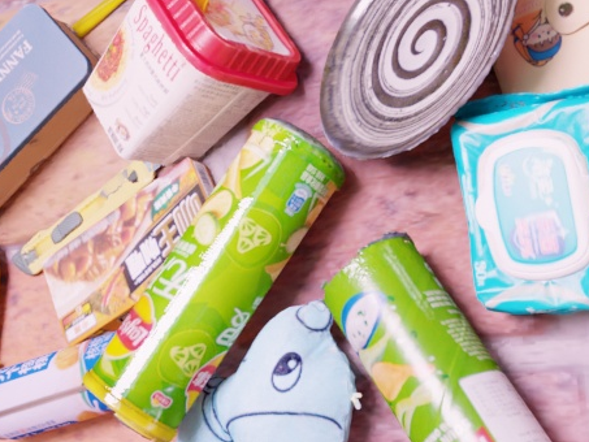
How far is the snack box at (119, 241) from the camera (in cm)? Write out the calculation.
Edges: (54, 305), (213, 185)
Real size ≈ 14.7 cm
Size in the image = √((213 − 54)² + (305 − 185)²) = 199 px
Focal length ≈ 1190 px
Depth = focal length × real size ÷ size in the image = 1190 × 14.7 ÷ 199 = 87.9 cm
